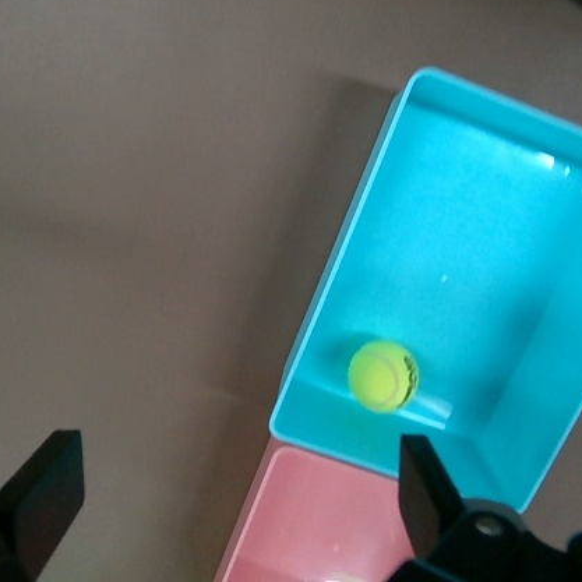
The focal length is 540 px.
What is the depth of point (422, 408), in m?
0.561
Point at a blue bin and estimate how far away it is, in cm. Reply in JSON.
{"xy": [508, 236], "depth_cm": 51.5}
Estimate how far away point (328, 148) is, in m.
0.499
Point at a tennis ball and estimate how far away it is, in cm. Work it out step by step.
Pixel: (381, 366)
Edge pixels: (383, 341), (383, 412)
Apparent size = 412 − 341 = 71 px
True size ≈ 6.5 cm
Distance = focal length × true size ÷ apparent size = 540 × 6.5 ÷ 71 = 49.4 cm
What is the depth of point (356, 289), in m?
0.532
